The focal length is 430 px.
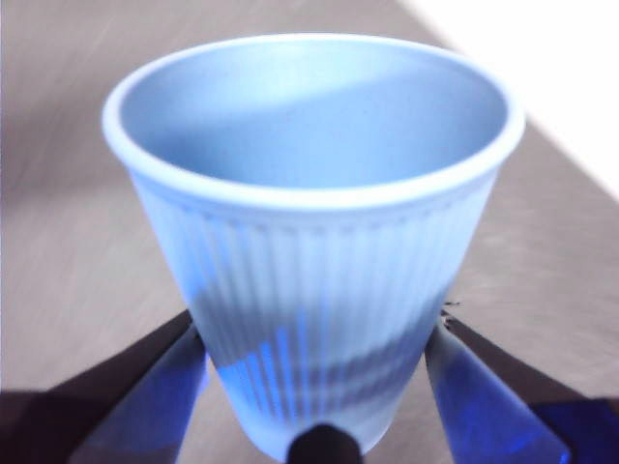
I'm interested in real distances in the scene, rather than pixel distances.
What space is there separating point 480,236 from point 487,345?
0.460 meters

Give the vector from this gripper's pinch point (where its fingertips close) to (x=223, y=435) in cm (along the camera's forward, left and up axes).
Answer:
(19.5, 7.0, -12.8)

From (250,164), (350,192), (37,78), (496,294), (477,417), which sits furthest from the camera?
(496,294)

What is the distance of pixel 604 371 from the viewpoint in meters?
0.507

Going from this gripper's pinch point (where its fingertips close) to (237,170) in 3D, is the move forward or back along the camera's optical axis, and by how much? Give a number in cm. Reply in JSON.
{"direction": "back", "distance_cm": 1.7}

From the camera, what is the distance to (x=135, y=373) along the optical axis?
3.38 inches

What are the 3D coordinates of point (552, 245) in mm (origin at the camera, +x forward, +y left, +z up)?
(579, -311, -19)

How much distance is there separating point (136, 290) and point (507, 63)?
61.2 centimetres

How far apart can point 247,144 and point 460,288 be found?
419 mm

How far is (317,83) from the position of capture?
111 mm

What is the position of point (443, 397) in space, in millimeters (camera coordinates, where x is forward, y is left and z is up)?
(110, -32, -42)

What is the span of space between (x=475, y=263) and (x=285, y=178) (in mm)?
435

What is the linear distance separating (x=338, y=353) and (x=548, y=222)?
60.5 centimetres

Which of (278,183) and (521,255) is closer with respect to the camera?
(278,183)

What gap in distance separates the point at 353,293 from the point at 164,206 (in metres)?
0.031

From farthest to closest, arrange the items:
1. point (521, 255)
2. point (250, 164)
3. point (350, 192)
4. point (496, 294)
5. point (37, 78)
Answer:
point (521, 255), point (496, 294), point (37, 78), point (250, 164), point (350, 192)

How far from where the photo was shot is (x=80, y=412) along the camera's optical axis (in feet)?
0.217

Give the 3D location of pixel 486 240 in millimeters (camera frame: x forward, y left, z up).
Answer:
(536, -208, -12)

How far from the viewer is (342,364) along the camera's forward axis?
8.3 cm

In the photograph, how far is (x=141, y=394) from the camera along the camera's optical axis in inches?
3.33

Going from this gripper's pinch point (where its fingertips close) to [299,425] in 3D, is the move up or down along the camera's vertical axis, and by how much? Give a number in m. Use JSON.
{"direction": "down", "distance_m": 0.019}

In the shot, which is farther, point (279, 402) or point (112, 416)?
point (279, 402)

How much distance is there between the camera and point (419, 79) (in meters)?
0.100

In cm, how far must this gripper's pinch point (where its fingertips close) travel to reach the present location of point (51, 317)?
27.3

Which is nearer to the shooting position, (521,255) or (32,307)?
(32,307)

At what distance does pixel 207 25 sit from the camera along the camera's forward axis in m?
0.521

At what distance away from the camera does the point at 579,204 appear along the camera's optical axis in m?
0.647
